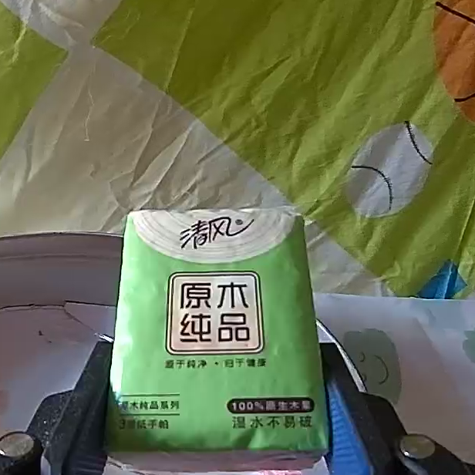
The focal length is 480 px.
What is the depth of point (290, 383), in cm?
9.9
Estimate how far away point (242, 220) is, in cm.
12.6
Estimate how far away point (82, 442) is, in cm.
8.1
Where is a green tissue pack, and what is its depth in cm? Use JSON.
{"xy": [217, 370], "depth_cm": 10.0}
